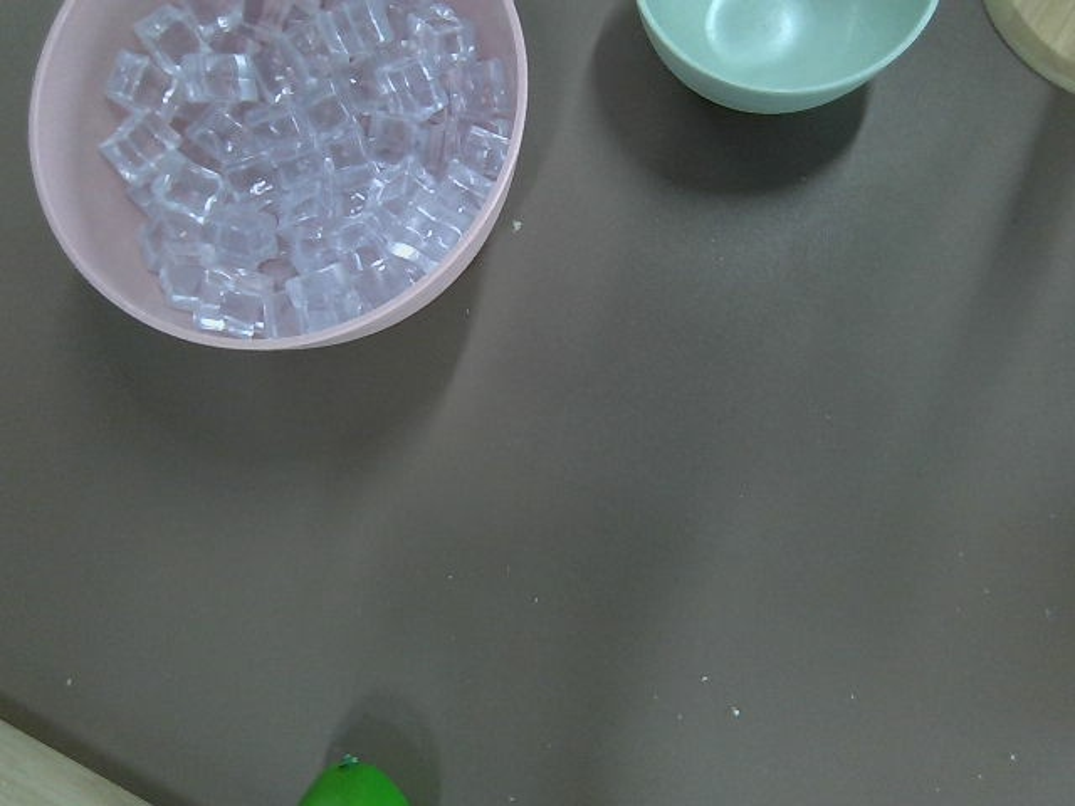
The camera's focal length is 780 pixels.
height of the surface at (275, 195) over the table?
Its height is 1.7 inches.
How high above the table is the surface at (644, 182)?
It's 0.0 inches up.
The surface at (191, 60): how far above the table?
Its height is 2.4 inches.
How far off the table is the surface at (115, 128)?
It's 2.4 inches up.
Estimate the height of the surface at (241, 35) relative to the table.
It's 2.2 inches up.
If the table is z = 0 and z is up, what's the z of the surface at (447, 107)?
It's 1.9 inches up.
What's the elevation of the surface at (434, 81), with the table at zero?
Its height is 2.0 inches.
